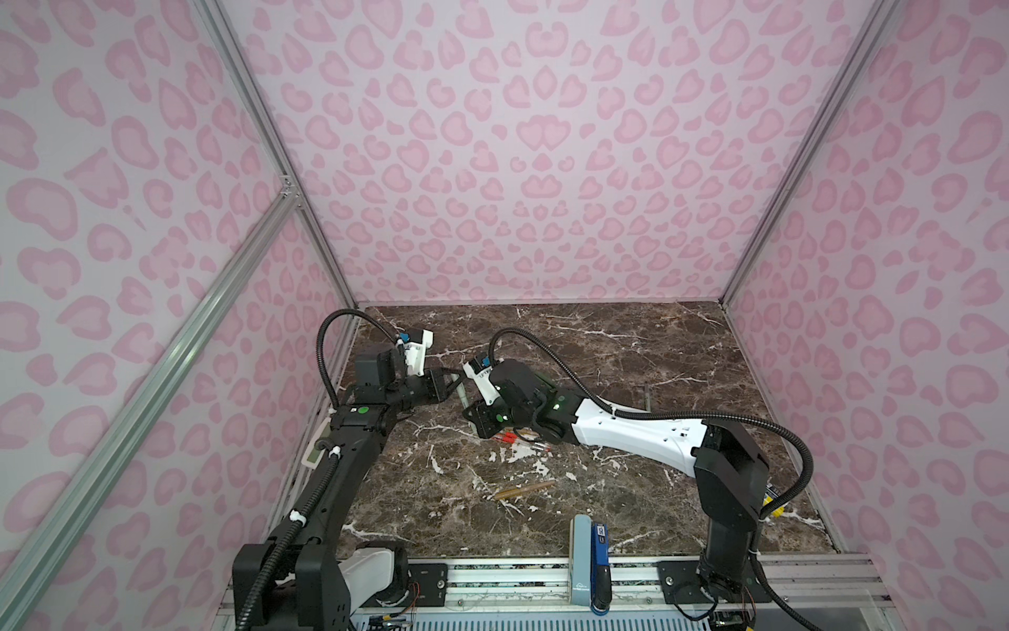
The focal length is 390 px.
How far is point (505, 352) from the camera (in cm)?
111.1
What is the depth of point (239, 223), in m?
0.80
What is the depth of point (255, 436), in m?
0.84
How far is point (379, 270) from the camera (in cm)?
117.6
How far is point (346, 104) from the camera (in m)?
0.84
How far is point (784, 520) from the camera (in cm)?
82.5
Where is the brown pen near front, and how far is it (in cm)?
(500, 495), 85.7 cm
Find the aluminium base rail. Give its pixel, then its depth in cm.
(849, 579), 76.6 cm
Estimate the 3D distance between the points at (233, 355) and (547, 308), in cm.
79.7
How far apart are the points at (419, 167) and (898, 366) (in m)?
1.07
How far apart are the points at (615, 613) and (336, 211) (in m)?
1.10
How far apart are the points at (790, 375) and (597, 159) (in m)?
0.73
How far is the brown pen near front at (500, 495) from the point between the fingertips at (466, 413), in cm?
20.6
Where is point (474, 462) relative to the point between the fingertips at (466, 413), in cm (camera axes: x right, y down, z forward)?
0.5, 13.4, 9.7
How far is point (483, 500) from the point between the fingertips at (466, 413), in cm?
20.6
